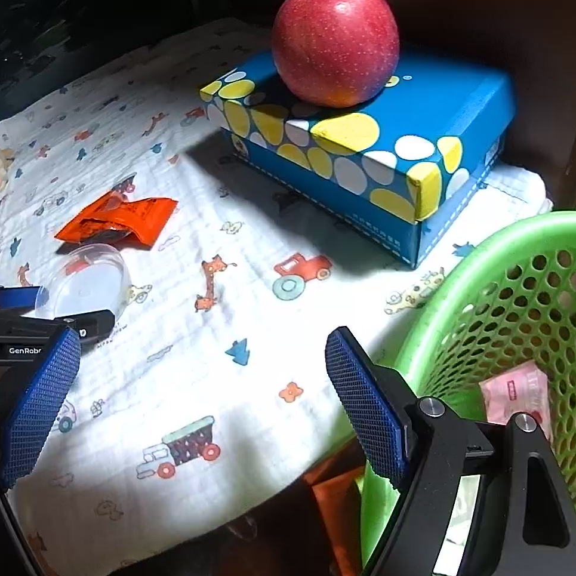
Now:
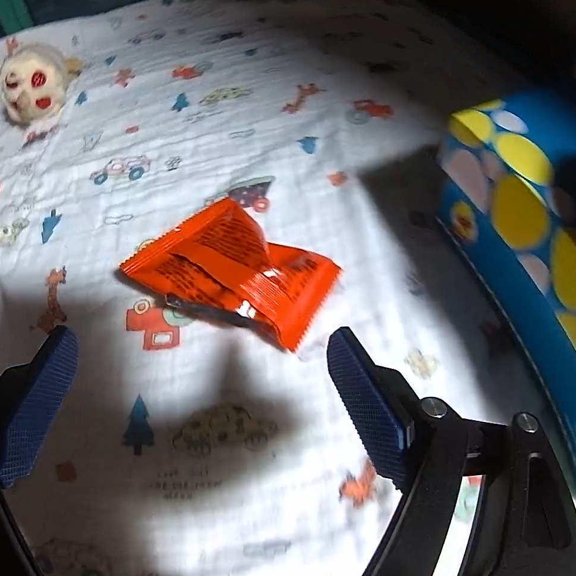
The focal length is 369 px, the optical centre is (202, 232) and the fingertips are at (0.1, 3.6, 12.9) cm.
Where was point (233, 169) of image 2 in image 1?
[114, 178]
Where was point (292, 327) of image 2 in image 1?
[148, 233]
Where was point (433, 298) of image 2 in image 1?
[236, 194]
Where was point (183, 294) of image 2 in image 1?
[86, 235]
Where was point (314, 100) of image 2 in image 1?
[161, 122]
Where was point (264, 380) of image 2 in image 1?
[140, 267]
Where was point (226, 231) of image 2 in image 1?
[108, 202]
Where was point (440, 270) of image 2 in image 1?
[240, 179]
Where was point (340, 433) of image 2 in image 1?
[188, 276]
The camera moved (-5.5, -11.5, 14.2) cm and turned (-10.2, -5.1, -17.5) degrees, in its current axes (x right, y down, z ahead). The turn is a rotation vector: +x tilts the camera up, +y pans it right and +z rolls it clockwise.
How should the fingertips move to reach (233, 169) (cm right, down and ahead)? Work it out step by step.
Match in image 1: (114, 178)
Lens distortion: small
Corrected for the turn = (114, 178) rotated by (10.2, 5.1, 17.5) degrees = (175, 90)
Parallax in y = 90 - 169 = -79 px
Pixels from centre = 90 - 232 = -142 px
Depth = (focal length * move down - pixels from centre * move ahead) / parallax = (369 * (-11.5) - (-142) * 14.2) / (-79) = (-4243.5 - (-2016.4)) / (-79) = -2227.1 / (-79) = 28.2 cm
Right of the camera = (x - centre x) * depth / focal length = (233 - 202) * 28.2 / 369 = 2.4 cm
Down from the camera = (y - centre y) * depth / focal length = (169 - 232) * 28.2 / 369 = -4.8 cm
From the fingertips = (right, down, depth) - fingertips = (2.4, -4.8, 28.2) - (0.1, 3.6, 12.9) = (2.3, -8.4, 15.3) cm
Between the fingers? no
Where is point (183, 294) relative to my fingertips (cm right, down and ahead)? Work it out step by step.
Match in image 1: (86, 235)
Lens distortion: small
Corrected for the turn = (86, 235) rotated by (10.2, 5.1, 17.5) degrees = (133, 140)
Parallax in y = 140 - 294 = -154 px
Pixels from centre = 140 - 232 = -92 px
Depth = (focal length * move down - pixels from centre * move ahead) / parallax = (369 * (-11.5) - (-92) * 14.2) / (-154) = (-4243.5 - (-1306.4)) / (-154) = -2937.1 / (-154) = 19.1 cm
Right of the camera = (x - centre x) * depth / focal length = (183 - 202) * 19.1 / 369 = -1.0 cm
Down from the camera = (y - centre y) * depth / focal length = (294 - 232) * 19.1 / 369 = 3.2 cm
From the fingertips = (right, down, depth) - fingertips = (-1.0, 3.2, 19.1) - (0.1, 3.6, 12.9) = (-1.1, -0.4, 6.2) cm
Between the fingers? no
